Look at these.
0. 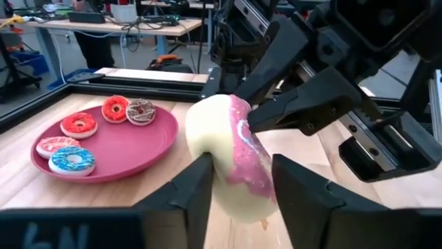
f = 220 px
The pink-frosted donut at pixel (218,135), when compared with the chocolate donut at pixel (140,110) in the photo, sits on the right.
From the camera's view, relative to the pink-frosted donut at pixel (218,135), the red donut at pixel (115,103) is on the left.
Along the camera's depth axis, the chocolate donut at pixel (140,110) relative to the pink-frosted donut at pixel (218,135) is farther.
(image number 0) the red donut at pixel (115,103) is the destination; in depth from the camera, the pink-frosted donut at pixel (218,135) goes farther
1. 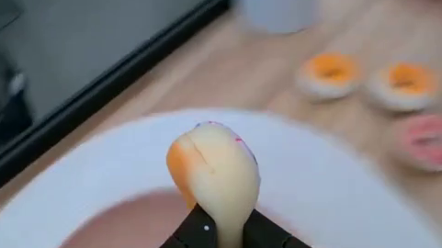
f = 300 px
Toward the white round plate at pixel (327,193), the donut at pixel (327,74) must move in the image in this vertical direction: down.
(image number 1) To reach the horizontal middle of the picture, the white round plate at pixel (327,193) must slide left.
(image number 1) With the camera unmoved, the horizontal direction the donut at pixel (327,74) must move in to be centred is left.
